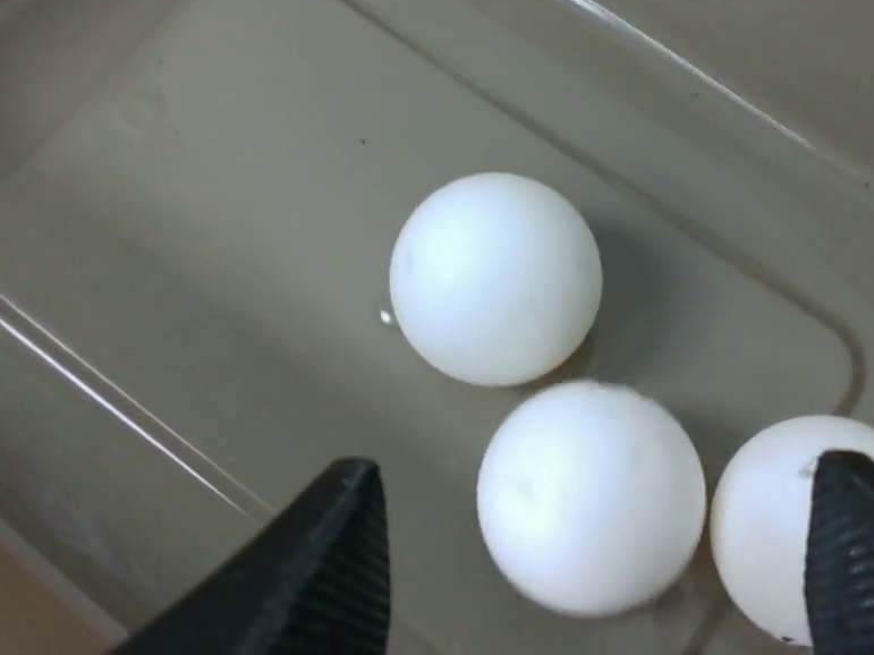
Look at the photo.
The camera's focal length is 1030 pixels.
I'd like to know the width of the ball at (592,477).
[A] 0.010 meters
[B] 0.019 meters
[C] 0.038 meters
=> [C]
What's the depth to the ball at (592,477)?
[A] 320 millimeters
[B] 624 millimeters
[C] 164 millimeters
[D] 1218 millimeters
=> [C]
